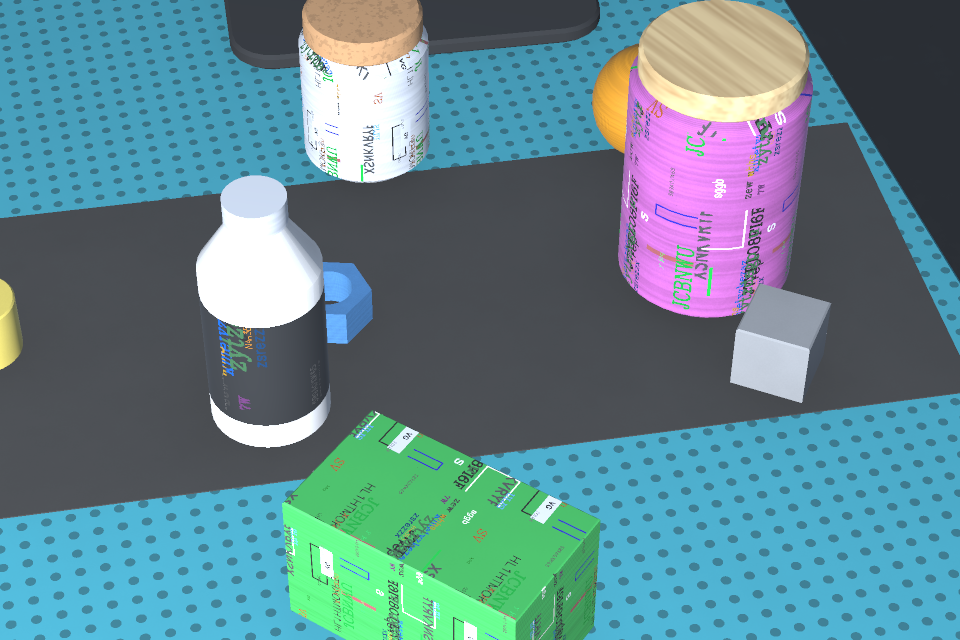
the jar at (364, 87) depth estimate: 118 cm
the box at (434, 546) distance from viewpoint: 95 cm
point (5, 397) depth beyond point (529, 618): 18 cm
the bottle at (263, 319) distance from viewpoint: 103 cm
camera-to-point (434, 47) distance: 131 cm
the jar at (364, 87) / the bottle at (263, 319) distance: 20 cm
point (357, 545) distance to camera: 95 cm
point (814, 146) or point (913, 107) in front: point (814, 146)
